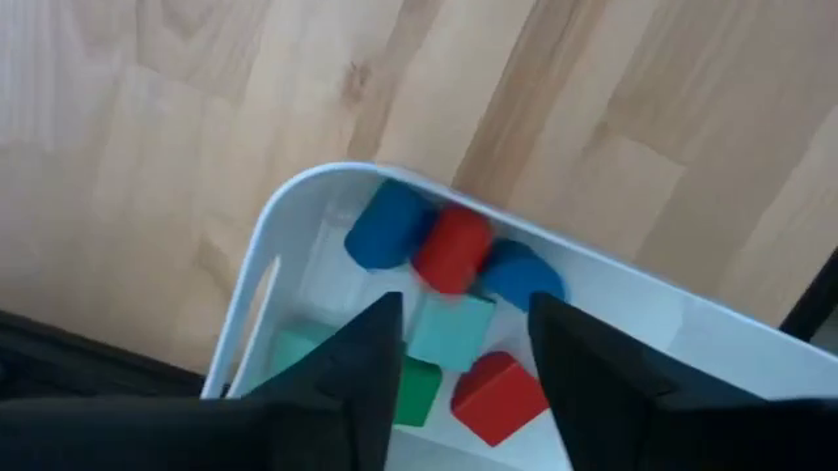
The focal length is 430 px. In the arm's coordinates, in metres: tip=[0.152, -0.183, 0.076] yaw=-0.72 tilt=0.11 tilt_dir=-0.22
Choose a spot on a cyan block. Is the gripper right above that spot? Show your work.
Cyan block: at (455, 318)
Where the gripper would land: (436, 250)
Error right in the picture ≈ 0.010 m
Error up in the picture ≈ -0.035 m
Picture right, in the arm's axes = (cos(yaw), sin(yaw)) = (cos(-0.72), sin(-0.72)) = (0.752, -0.659)
Picture up, in the arm's axes = (-sin(yaw), cos(yaw)) = (0.659, 0.752)
Move = error right * picture right + error up * picture up = 0.010 * (0.752, -0.659) + (-0.035) * (0.659, 0.752) = (-0.016, -0.033) m
Target = tip + move = (0.152, -0.183) + (-0.016, -0.033) = (0.136, -0.216) m
Distance to move = sqrt((-0.016)^2 + (-0.033)^2) = 0.037 m
Lined up (within 0.02 m)? 0.037 >= 0.02, so no
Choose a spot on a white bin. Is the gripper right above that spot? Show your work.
White bin: at (321, 288)
Where the gripper would land: (436, 250)
Error right in the picture ≈ -0.049 m
Error up in the picture ≈ -0.028 m
Picture right, in the arm's axes = (cos(yaw), sin(yaw)) = (cos(-0.72), sin(-0.72)) = (0.752, -0.659)
Picture up, in the arm's axes = (-sin(yaw), cos(yaw)) = (0.659, 0.752)
Move = error right * picture right + error up * picture up = -0.049 * (0.752, -0.659) + (-0.028) * (0.659, 0.752) = (-0.055, 0.011) m
Target = tip + move = (0.152, -0.183) + (-0.055, 0.011) = (0.097, -0.172) m
Distance to move = sqrt((-0.055)^2 + 0.011^2) = 0.056 m
Lined up (within 0.02 m)? 0.056 >= 0.02, so no
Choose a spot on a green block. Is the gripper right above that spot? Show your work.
Green block: at (420, 381)
Where the gripper would land: (436, 250)
Error right in the picture ≈ -0.004 m
Error up in the picture ≈ -0.066 m
Picture right, in the arm's axes = (cos(yaw), sin(yaw)) = (cos(-0.72), sin(-0.72)) = (0.752, -0.659)
Picture up, in the arm's axes = (-sin(yaw), cos(yaw)) = (0.659, 0.752)
Move = error right * picture right + error up * picture up = -0.004 * (0.752, -0.659) + (-0.066) * (0.659, 0.752) = (-0.047, -0.047) m
Target = tip + move = (0.152, -0.183) + (-0.047, -0.047) = (0.105, -0.230) m
Distance to move = sqrt((-0.047)^2 + (-0.047)^2) = 0.066 m
Lined up (within 0.02 m)? 0.066 >= 0.02, so no
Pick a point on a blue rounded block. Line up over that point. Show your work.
Blue rounded block: at (388, 233)
Where the gripper would land: (436, 250)
Error right in the picture ≈ -0.017 m
Error up in the picture ≈ 0.004 m
Picture right, in the arm's axes = (cos(yaw), sin(yaw)) = (cos(-0.72), sin(-0.72)) = (0.752, -0.659)
Picture up, in the arm's axes = (-sin(yaw), cos(yaw)) = (0.659, 0.752)
Move = error right * picture right + error up * picture up = -0.017 * (0.752, -0.659) + 0.004 * (0.659, 0.752) = (-0.010, 0.014) m
Target = tip + move = (0.152, -0.183) + (-0.010, 0.014) = (0.142, -0.169) m
Distance to move = sqrt((-0.010)^2 + 0.014^2) = 0.017 m
Already lined up (within 0.02 m)? 0.017 < 0.02, so yes
